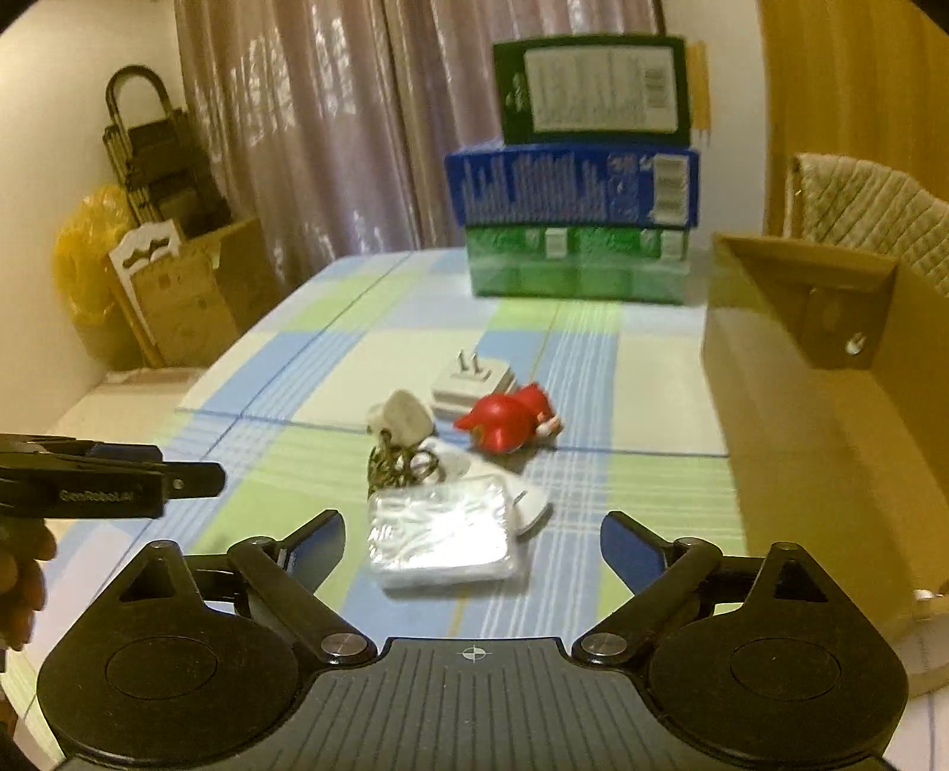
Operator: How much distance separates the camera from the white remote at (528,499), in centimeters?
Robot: Depth: 28 centimeters.
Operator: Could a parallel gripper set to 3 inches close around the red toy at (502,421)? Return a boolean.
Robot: true
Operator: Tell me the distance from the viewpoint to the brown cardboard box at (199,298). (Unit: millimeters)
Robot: 1050 millimeters, roughly.
